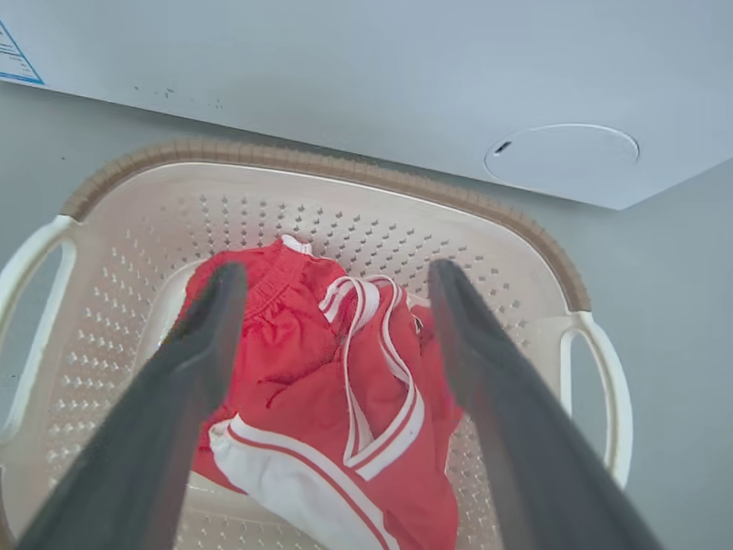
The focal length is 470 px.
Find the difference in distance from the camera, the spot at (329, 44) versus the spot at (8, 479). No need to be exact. Roughly 89 mm.
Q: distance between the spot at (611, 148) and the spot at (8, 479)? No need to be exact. Roughly 420 mm.
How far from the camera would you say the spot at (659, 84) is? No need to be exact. Roughly 282 mm.
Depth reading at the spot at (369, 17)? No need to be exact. Roughly 257 mm.
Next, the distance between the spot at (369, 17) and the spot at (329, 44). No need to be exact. Roughly 35 mm.
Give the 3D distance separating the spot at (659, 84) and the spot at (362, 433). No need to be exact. Roughly 283 mm.
